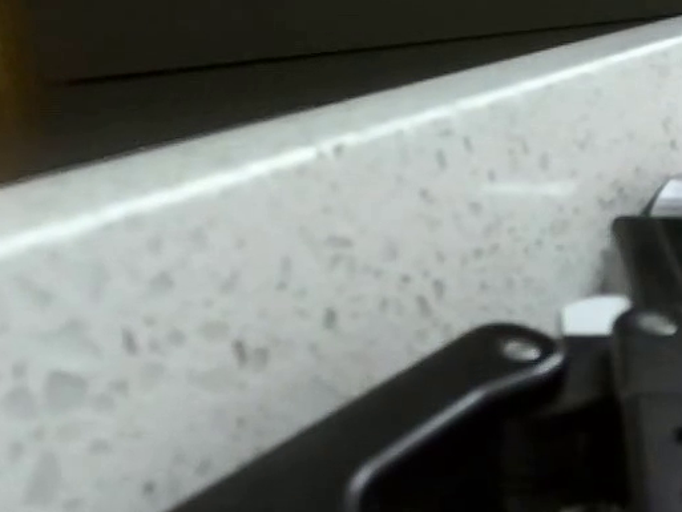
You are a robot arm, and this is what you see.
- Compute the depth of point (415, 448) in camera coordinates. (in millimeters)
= 103
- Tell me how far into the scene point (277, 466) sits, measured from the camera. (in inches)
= 4.0
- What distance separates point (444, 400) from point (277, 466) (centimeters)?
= 2.0
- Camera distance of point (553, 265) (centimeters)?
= 17.4
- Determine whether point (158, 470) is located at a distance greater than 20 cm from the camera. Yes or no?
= No
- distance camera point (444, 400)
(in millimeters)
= 110
